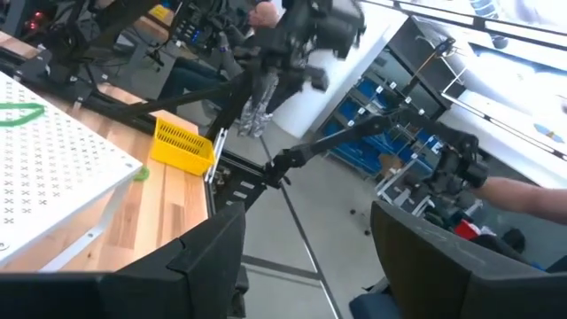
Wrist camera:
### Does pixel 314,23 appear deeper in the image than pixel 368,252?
nope

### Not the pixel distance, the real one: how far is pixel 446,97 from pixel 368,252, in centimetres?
roughly 348 cm

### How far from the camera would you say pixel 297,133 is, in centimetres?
roughly 504 cm

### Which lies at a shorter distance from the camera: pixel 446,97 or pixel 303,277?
pixel 303,277

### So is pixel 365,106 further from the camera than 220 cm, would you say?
yep

